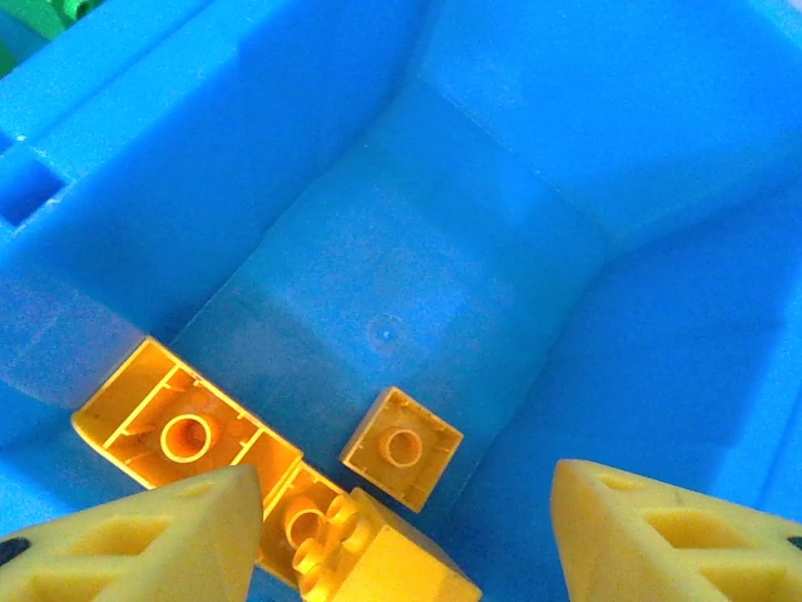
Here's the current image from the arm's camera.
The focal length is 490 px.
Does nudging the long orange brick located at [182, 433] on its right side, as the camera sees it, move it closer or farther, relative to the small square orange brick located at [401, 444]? farther
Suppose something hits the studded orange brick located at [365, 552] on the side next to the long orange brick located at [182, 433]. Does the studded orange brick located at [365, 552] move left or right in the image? right
